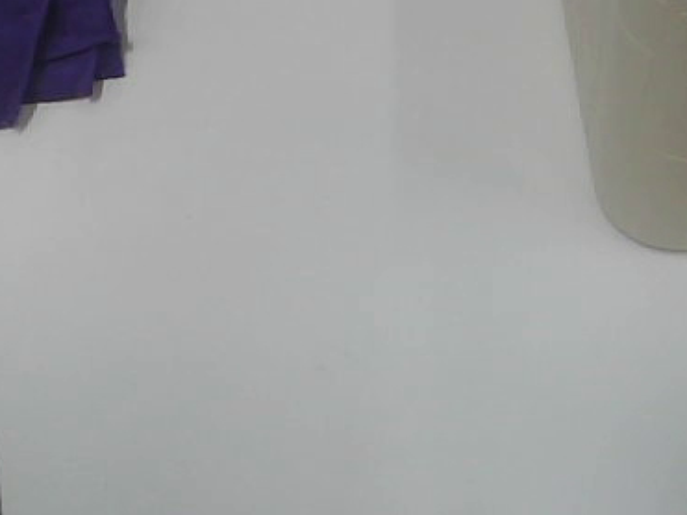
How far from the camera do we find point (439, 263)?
0.391 metres

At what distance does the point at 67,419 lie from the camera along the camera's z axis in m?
0.371

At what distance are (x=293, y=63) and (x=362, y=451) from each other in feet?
0.681

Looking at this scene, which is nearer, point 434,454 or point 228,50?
point 434,454

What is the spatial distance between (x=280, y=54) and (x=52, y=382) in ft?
0.648

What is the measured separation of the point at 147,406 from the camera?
1.213 ft

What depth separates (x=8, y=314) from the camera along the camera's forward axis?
401 millimetres

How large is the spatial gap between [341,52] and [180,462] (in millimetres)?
221

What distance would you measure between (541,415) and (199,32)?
26.8cm

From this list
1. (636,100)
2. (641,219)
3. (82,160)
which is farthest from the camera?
(82,160)

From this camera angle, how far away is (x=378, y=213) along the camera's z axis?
409 millimetres

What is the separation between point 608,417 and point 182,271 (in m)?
0.186

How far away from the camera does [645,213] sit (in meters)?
0.362

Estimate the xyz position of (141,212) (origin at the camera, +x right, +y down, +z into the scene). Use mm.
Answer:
(-92, -21, 423)

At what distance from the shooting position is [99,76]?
47.2cm

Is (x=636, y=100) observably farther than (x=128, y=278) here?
No

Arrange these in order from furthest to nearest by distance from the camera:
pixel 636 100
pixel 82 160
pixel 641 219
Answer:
1. pixel 82 160
2. pixel 641 219
3. pixel 636 100

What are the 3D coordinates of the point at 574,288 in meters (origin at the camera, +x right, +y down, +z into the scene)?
(0.094, 0.012, 0.378)

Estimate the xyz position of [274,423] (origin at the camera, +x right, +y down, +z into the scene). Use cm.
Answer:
(-2.7, 6.4, 35.9)

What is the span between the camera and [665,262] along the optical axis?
1.245 ft

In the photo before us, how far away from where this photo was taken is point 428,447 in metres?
0.347

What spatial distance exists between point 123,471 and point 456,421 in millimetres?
129

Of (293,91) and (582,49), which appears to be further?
(293,91)
